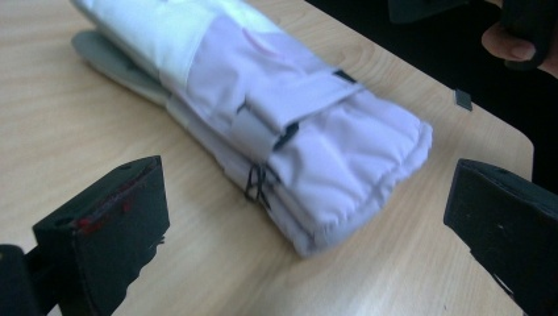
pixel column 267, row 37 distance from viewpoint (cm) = 19
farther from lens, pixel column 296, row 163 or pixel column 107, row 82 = pixel column 107, row 82
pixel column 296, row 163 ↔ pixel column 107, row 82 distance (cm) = 17
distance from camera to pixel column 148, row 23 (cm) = 16
